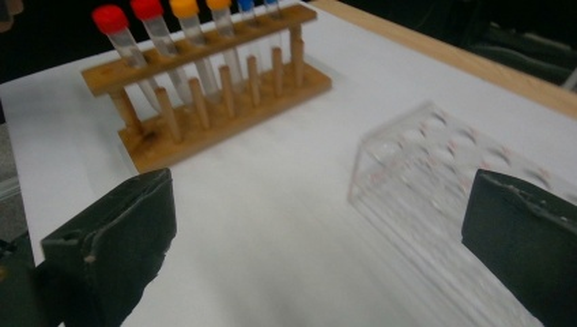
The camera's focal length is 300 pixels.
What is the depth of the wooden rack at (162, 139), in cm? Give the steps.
Physical span ≈ 8.9 cm
Edges: (199, 47), (227, 136)
Span in the image = √((227 − 199)² + (136 − 47)²) = 93 px
Depth = focal length × physical span ÷ span in the image = 300 × 8.9 ÷ 93 = 28.7 cm
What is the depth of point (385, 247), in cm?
22.8
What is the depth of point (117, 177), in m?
0.281
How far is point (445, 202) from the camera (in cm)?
17.2
